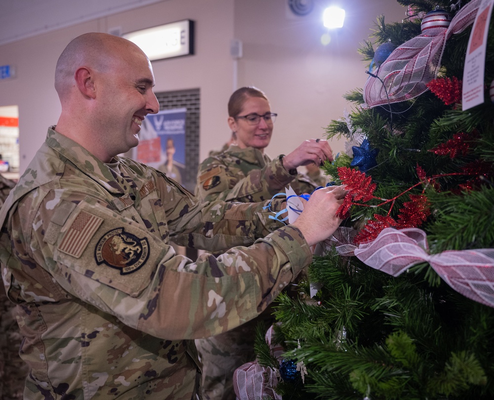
the blue star ornament at x=364, y=156 longest visible dimension ... 0.09 m
the blue ball ornament at x=382, y=54 tip-to-tip length ... 0.10 m
true width of the red ornament on tree at x=446, y=89 ... 0.08 m
